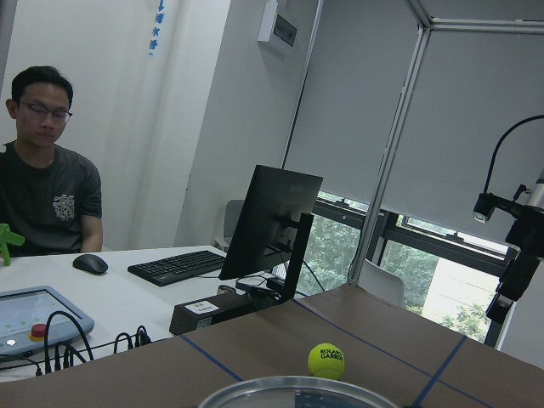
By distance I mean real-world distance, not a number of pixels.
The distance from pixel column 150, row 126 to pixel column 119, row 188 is 44cm.
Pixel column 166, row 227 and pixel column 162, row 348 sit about 181cm from each other.
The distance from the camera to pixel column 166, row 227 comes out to 245cm.
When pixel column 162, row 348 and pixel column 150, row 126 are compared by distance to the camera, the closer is pixel column 162, row 348.
